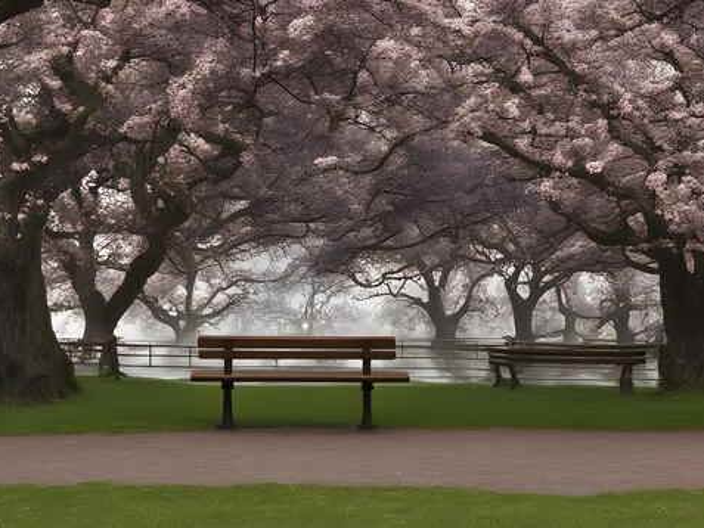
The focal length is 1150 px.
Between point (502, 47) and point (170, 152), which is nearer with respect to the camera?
point (502, 47)

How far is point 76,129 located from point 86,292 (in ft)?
39.2

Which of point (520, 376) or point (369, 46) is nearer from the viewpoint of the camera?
point (369, 46)

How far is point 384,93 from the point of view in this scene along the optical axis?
25.8 meters

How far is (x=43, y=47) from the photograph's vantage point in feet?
77.0

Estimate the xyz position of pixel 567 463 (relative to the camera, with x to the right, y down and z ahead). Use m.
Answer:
(2.47, 2.29, 13.20)

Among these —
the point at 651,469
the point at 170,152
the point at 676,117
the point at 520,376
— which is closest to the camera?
the point at 651,469

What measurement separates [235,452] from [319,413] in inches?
217

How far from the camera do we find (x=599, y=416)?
63.9 ft

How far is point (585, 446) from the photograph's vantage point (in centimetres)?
1510

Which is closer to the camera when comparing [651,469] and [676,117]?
[651,469]

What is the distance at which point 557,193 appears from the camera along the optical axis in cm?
2250

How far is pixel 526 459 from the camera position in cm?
1354

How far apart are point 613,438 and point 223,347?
567 centimetres

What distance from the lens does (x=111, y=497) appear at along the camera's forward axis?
416 inches

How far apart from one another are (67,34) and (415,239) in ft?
85.8

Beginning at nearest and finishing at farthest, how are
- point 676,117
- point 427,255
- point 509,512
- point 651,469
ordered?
point 509,512
point 651,469
point 676,117
point 427,255

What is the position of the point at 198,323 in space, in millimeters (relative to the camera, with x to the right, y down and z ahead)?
(-7498, 2920, 56069)

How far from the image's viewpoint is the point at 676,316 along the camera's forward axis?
2731cm

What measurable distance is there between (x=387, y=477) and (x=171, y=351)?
193 feet

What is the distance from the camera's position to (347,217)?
119ft

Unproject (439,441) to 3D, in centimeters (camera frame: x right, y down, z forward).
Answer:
(116, 238, 1540)

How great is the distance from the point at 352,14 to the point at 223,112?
395 centimetres
